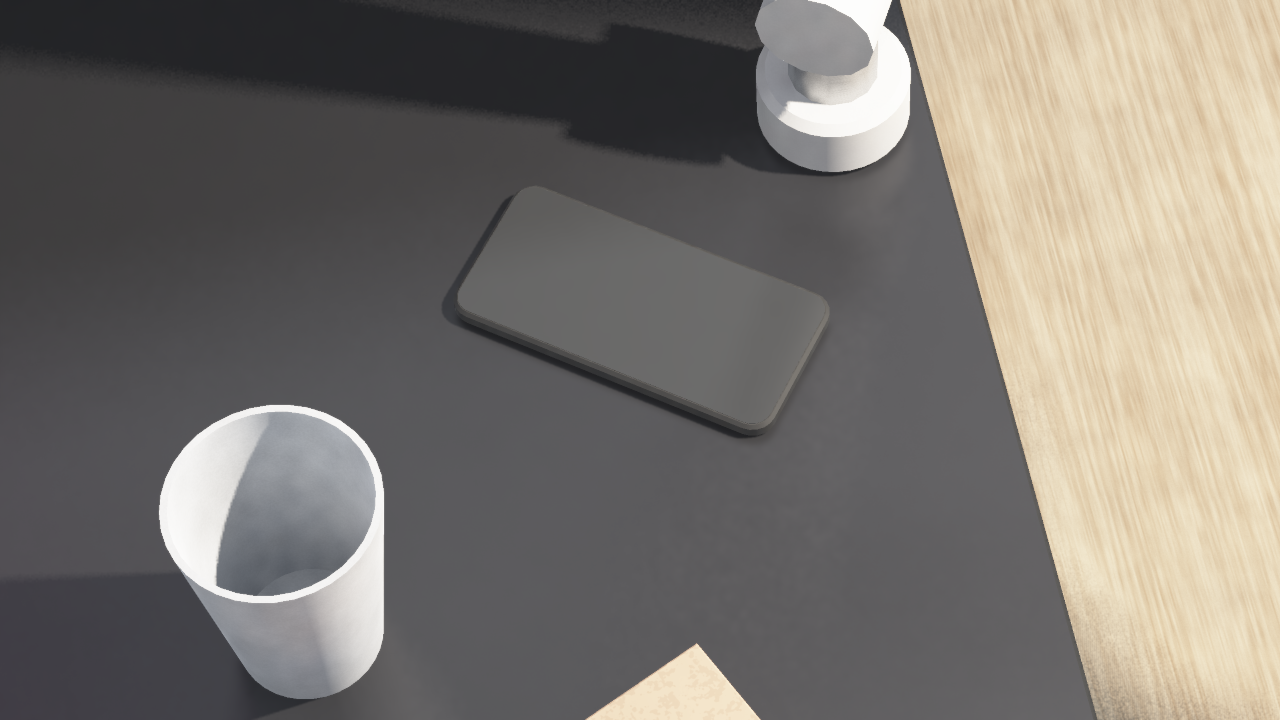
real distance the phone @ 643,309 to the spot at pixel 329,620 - 0.23 metres.
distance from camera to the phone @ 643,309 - 1.47 metres.
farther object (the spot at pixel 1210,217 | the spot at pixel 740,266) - The spot at pixel 1210,217.
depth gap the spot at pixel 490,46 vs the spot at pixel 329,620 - 0.23 metres.
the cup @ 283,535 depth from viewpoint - 1.40 metres.
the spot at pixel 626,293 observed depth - 1.48 metres.
